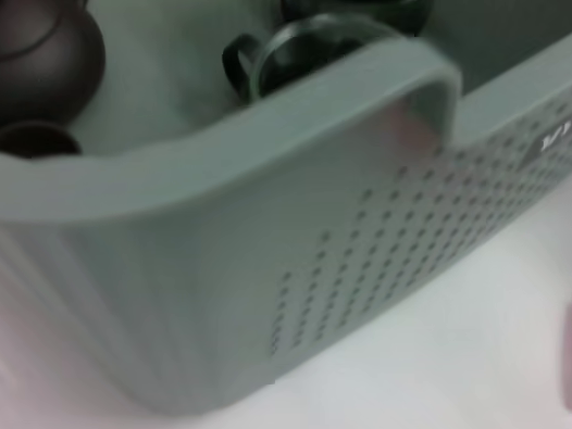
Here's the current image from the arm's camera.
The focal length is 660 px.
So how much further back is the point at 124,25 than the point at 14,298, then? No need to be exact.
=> 0.08 m
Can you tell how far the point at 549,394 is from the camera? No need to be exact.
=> 0.27 m
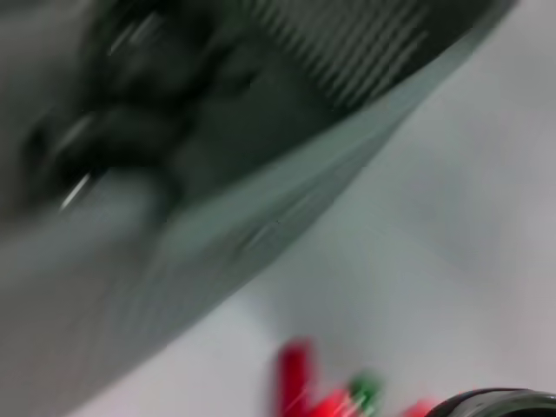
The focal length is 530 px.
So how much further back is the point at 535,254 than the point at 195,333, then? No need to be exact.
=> 0.13 m
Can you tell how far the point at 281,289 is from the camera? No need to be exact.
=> 0.34 m
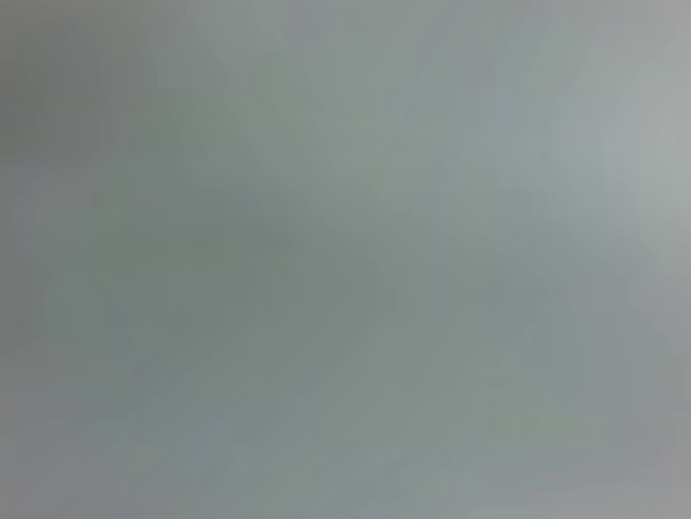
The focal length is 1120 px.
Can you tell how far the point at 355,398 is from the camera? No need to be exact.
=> 0.26 m
